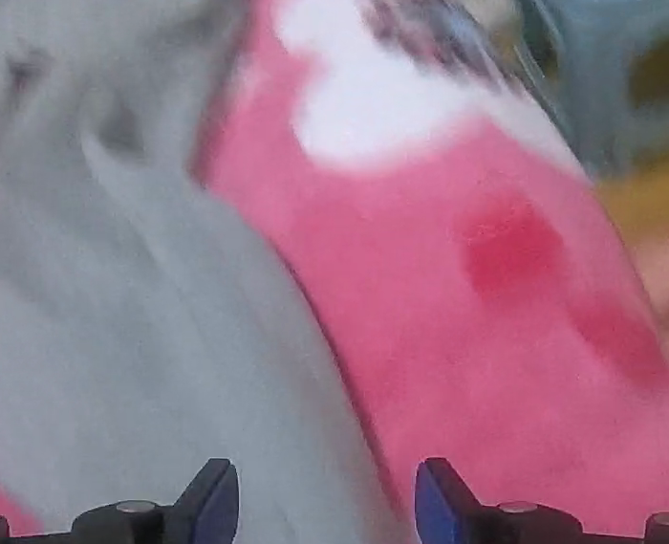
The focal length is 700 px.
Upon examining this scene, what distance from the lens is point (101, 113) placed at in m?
0.39

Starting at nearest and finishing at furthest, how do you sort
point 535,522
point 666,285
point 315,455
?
point 535,522
point 315,455
point 666,285

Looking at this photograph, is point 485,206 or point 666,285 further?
point 666,285

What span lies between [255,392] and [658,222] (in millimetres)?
687

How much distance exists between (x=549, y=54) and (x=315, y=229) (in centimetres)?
68.2

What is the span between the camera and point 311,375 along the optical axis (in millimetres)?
243

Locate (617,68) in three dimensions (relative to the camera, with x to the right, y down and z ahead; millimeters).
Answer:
(318, -232, 745)

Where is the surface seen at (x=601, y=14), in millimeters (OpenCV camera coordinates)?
(284, -277, 697)

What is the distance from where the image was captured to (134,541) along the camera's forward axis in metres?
0.09

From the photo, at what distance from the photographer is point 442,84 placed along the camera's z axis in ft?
1.06

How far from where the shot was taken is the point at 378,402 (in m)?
0.24

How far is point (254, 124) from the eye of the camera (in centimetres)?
35.1

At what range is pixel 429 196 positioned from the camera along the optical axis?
288mm

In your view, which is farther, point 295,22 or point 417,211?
point 295,22

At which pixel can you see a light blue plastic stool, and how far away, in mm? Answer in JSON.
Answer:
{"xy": [630, 14], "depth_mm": 693}

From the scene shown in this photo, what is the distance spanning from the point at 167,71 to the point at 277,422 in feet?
0.83

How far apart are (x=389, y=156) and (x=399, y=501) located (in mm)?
150

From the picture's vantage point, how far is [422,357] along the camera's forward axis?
250mm
